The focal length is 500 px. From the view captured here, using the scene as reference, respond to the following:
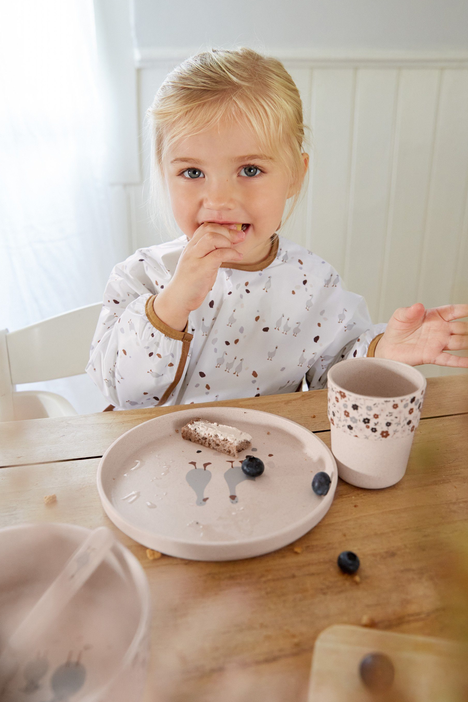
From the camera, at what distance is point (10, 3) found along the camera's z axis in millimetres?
1292

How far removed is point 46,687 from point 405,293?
5.76 ft

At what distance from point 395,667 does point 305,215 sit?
59.2 inches

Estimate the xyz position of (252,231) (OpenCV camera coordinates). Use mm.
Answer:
(32, -208, 874)

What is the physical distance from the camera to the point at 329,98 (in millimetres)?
1484

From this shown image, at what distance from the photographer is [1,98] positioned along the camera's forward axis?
1.36m

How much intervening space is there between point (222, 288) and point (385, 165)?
921mm

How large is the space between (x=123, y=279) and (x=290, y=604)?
2.32 feet

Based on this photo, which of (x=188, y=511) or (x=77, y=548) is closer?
(x=77, y=548)

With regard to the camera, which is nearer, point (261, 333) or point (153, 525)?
point (153, 525)

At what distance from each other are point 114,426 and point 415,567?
1.29ft

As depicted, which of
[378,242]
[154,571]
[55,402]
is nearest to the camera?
[154,571]

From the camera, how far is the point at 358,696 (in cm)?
22

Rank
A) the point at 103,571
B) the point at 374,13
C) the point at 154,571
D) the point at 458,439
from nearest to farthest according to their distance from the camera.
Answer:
the point at 103,571
the point at 154,571
the point at 458,439
the point at 374,13

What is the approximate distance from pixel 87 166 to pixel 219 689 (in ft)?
4.87

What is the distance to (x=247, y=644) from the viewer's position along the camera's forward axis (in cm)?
35

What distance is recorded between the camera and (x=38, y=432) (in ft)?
2.12

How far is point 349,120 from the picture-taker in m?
1.52

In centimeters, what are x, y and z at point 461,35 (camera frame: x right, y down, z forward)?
(67, -93, 146)

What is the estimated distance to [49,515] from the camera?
481 millimetres

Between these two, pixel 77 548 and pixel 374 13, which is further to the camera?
pixel 374 13

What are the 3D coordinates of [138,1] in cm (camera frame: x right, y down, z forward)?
(-26, -94, 134)

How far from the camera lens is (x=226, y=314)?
0.98 m
